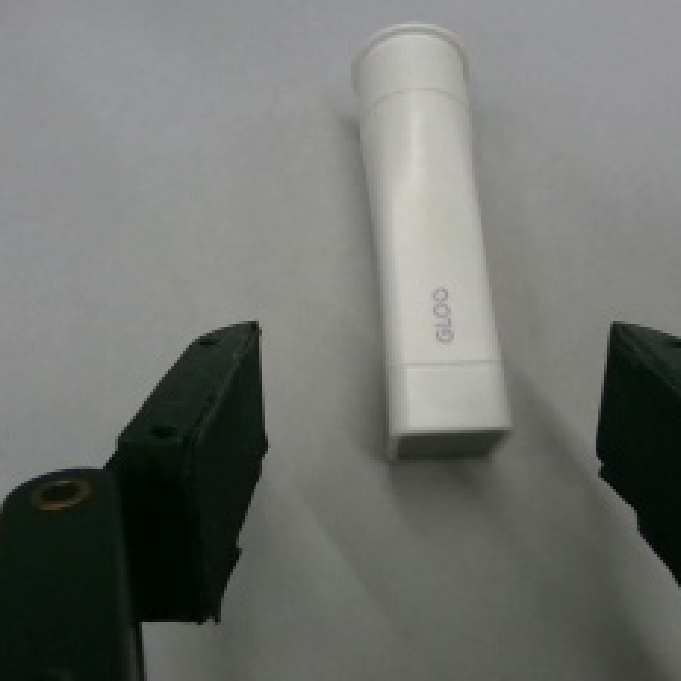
The range from the camera to the white glue stick is 5 in.
